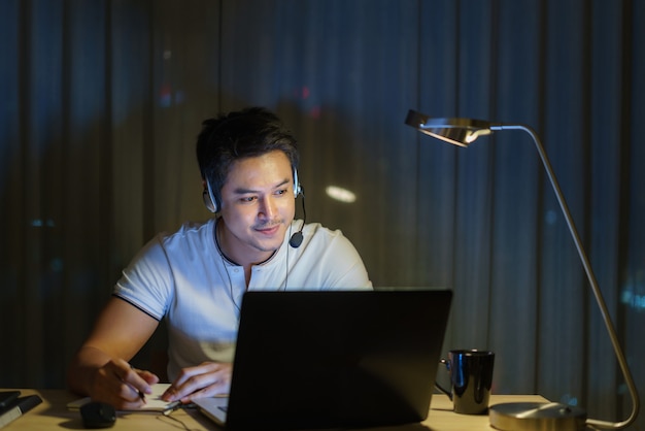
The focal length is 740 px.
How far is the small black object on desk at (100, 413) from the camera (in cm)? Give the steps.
Edges: (80, 414), (116, 414)
Real size ~ 6.4 cm
Size in the image = 116 - 80 = 36 px
Distance from the camera = focal length * real size / size in the image = 740 * 6.4 / 36 = 131.6 cm
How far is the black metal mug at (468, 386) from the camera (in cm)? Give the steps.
Edges: (464, 349), (464, 414)
Real size ~ 12.9 cm
Size in the image = 414 - 349 = 65 px
Distance from the camera = focal length * real size / size in the image = 740 * 12.9 / 65 = 146.9 cm
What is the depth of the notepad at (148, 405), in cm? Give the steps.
Edges: (66, 406), (170, 385)
Real size ~ 21.5 cm
Size in the image = sqrt((170 - 66)**2 + (406 - 385)**2) = 106 px
Distance from the camera = focal length * real size / size in the image = 740 * 21.5 / 106 = 150.1 cm
